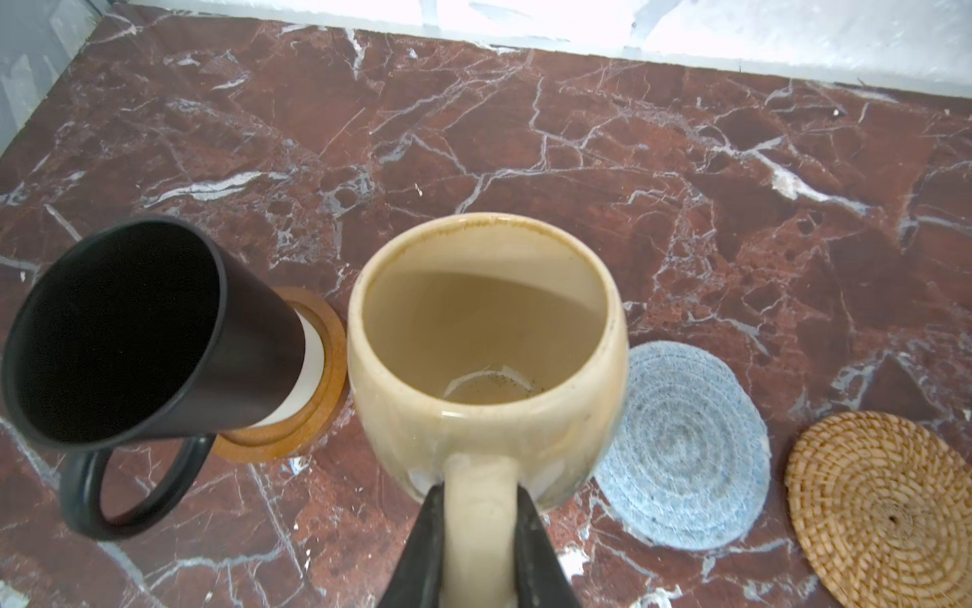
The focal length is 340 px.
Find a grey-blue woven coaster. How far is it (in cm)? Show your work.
Location: (684, 447)
Opposite edges: (663, 545), (717, 358)
Size in pixels = sqrt((717 - 663)**2 + (545 - 358)**2) = 195 px
Real size ~ 10.8 cm
Distance from the camera = focal length * real size / size in pixels = 340 * 10.8 / 195 = 18.8 cm
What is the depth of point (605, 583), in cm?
19.0
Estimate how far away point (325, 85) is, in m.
0.317
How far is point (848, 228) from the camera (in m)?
0.242
